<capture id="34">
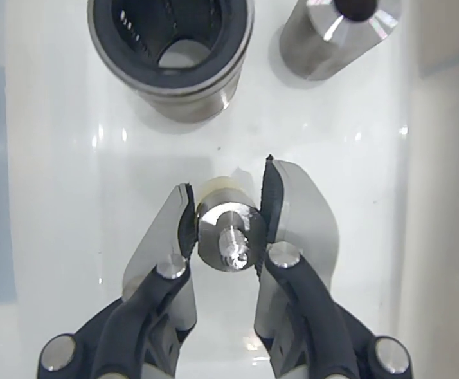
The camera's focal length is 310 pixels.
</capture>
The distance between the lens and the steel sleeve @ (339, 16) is 112 mm.
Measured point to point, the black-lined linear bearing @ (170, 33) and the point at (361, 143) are 115 mm apart.
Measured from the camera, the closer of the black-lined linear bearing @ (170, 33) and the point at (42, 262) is the black-lined linear bearing @ (170, 33).
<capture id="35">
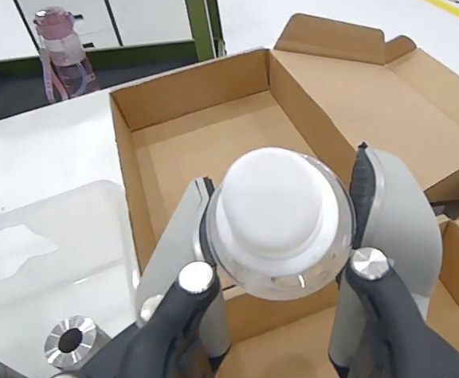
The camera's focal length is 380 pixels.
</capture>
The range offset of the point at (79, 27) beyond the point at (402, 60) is 1310 mm.
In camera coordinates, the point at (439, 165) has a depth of 353 mm.
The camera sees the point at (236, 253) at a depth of 100 mm.
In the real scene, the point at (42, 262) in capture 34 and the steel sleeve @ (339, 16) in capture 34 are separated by 188 mm, point to point.
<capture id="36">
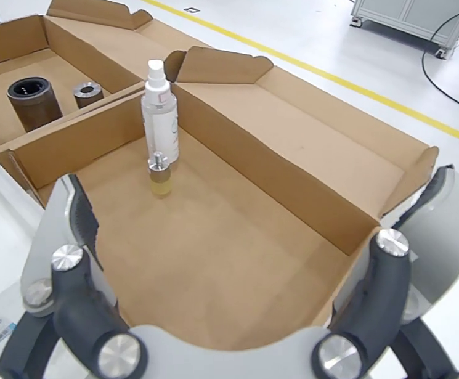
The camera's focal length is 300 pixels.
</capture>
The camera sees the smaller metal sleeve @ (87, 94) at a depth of 402 mm.
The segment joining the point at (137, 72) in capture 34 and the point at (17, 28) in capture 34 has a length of 112 mm.
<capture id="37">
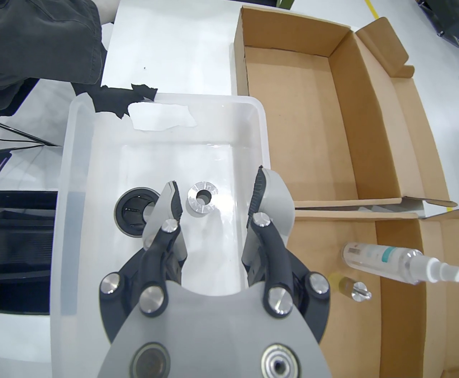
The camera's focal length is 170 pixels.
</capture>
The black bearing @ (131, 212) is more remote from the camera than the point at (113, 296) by 136 mm.
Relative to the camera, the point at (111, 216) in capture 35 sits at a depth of 364 mm.
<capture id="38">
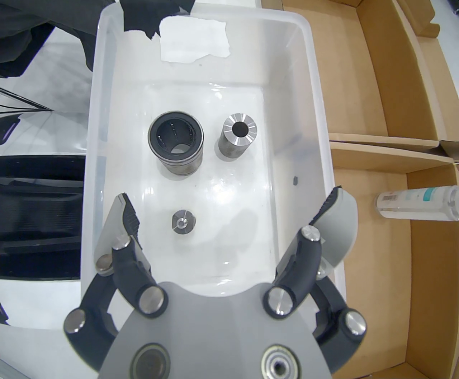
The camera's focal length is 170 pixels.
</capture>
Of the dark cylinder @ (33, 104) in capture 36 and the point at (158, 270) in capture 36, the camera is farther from the dark cylinder @ (33, 104) in capture 36.
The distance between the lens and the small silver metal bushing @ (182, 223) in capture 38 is 172 mm.
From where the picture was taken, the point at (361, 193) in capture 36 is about 324 mm away.
